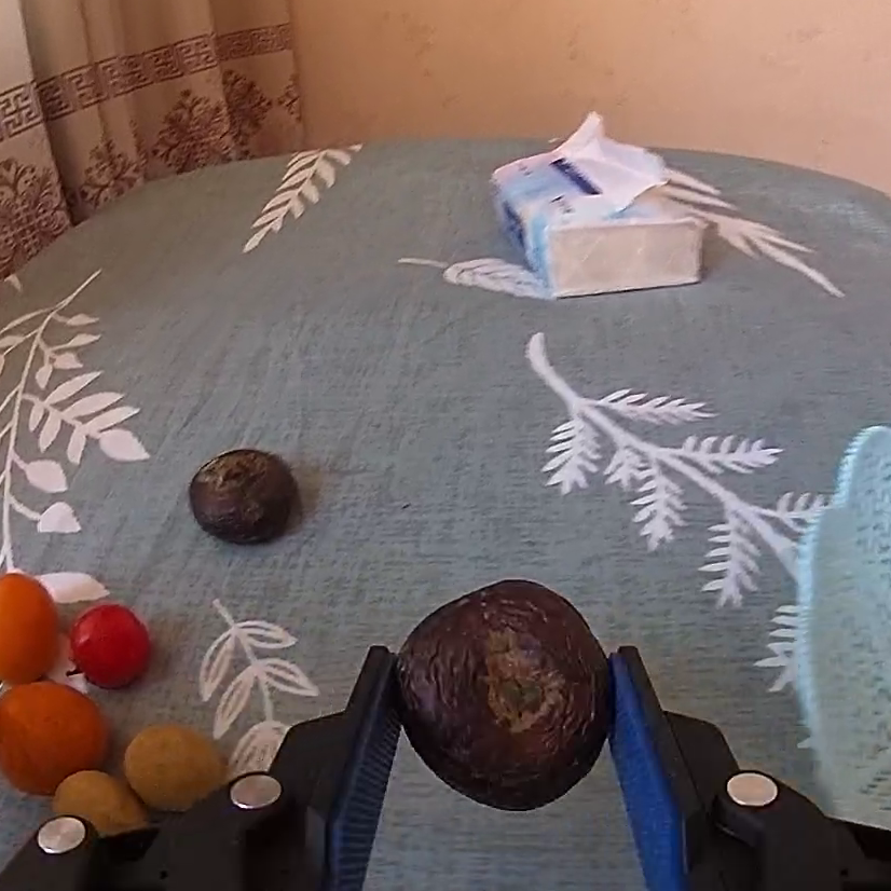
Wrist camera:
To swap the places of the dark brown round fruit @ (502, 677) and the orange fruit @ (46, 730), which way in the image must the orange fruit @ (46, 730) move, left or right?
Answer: Right
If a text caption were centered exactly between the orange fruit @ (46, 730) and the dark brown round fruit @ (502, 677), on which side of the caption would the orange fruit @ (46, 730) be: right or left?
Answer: Left
